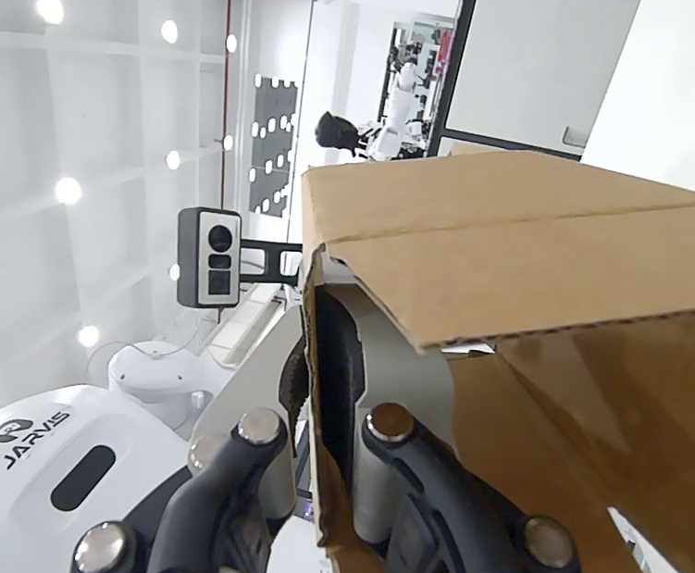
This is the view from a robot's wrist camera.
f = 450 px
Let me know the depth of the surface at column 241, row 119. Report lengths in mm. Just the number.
8008
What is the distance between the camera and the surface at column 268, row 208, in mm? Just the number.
8330
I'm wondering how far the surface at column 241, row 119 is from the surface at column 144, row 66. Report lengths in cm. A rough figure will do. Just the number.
236
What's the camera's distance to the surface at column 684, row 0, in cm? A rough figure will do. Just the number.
46
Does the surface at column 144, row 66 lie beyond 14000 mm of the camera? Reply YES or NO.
NO.
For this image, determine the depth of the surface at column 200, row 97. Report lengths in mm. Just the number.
7189
